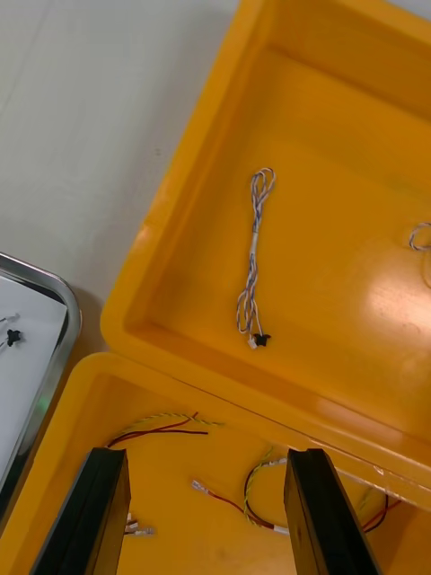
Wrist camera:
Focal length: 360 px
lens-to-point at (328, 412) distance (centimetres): 27.9
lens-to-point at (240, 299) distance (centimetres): 31.3
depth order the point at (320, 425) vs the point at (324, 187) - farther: point at (324, 187)
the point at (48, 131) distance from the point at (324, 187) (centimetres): 25.0
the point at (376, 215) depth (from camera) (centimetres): 31.6
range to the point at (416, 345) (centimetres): 31.9
